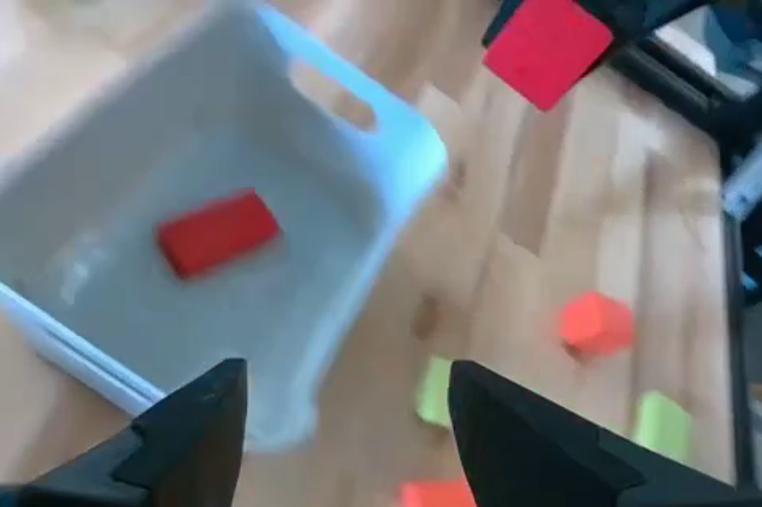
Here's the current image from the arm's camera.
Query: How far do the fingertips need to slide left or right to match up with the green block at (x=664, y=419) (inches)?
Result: right by 8.7 in
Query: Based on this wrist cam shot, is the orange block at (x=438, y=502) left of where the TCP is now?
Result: nope
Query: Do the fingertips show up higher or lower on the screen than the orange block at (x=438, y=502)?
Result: higher
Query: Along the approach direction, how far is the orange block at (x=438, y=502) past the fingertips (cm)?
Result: 11.2 cm
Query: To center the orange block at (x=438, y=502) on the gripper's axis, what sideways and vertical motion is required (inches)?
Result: right by 2.1 in, down by 5.1 in
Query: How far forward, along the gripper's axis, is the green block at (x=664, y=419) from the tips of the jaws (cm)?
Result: 19.7 cm
